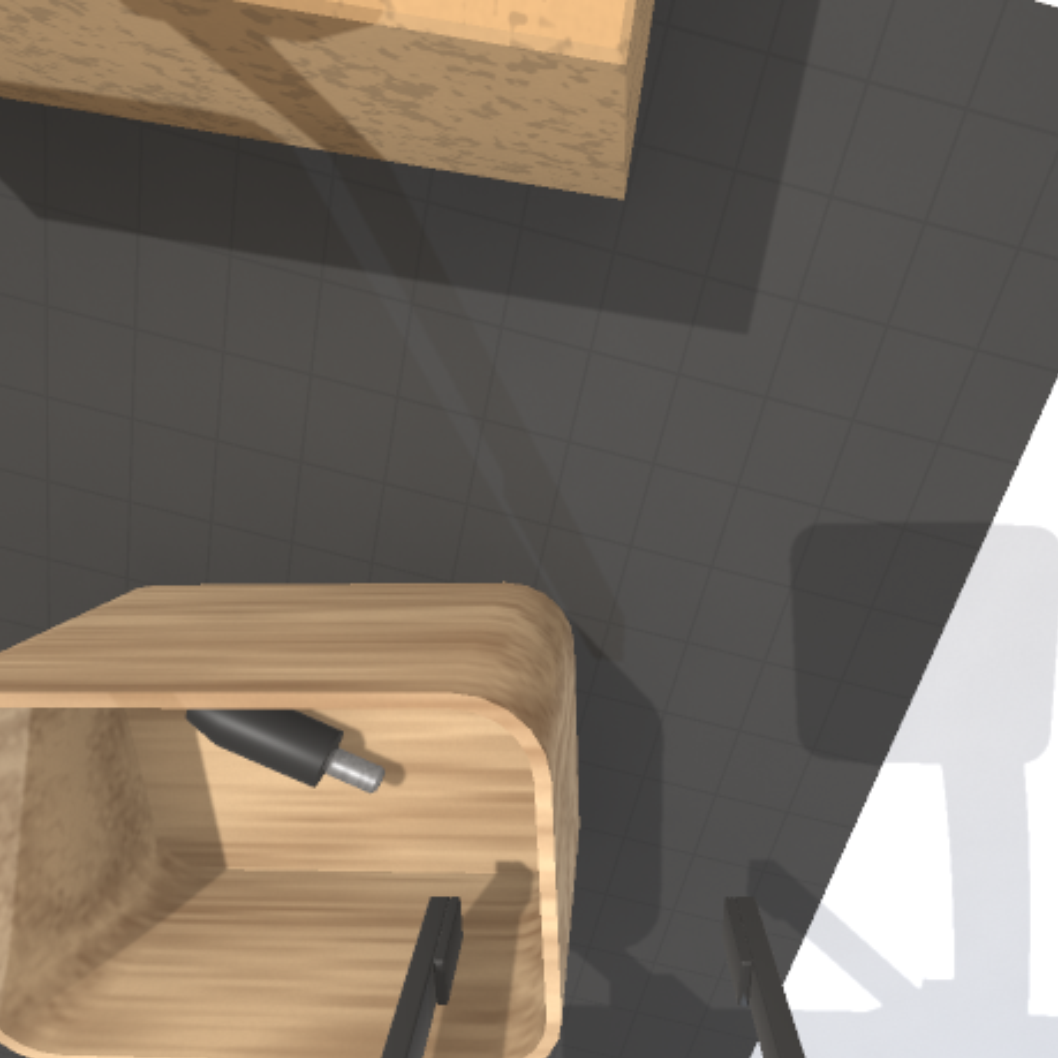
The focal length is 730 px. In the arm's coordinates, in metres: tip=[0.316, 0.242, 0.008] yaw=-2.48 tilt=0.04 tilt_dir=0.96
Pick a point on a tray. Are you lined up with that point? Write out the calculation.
Tray: at (233, 863)
Spot straight below the gripper: (596, 834)
Gap right in the image ~ -0.079 m
Gap up in the image ~ -0.007 m
Image right, in the arm's axes = (cos(yaw), sin(yaw)) = (cos(-2.48), sin(-2.48)) = (-0.789, -0.614)
Image up, in the arm's axes = (-sin(yaw), cos(yaw)) = (0.614, -0.789)
Move = gap right * image right + gap up * image up = -0.079 * (-0.789, -0.614) + (-0.007) * (0.614, -0.789) = (0.058, 0.054) m
New position = tip + move = (0.316, 0.242) + (0.058, 0.054) = (0.374, 0.296) m
Length of the move = sqrt(0.058**2 + 0.054**2) = 0.079 m
Lined up (within 0.02 m)? 0.079 >= 0.02, so no
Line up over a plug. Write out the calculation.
Plug: at (286, 743)
Spot straight below the gripper: (596, 834)
Gap right in the image ~ -0.057 m
Gap up in the image ~ 0.029 m
Image right, in the arm's axes = (cos(yaw), sin(yaw)) = (cos(-2.48), sin(-2.48)) = (-0.789, -0.614)
Image up, in the arm's axes = (-sin(yaw), cos(yaw)) = (0.614, -0.789)
Move = gap right * image right + gap up * image up = -0.057 * (-0.789, -0.614) + 0.029 * (0.614, -0.789) = (0.063, 0.012) m
New position = tip + move = (0.316, 0.242) + (0.063, 0.012) = (0.379, 0.254) m
Length of the move = sqrt(0.063**2 + 0.012**2) = 0.064 m
Lined up before moving (within 0.02 m)? 0.064 >= 0.02, so no
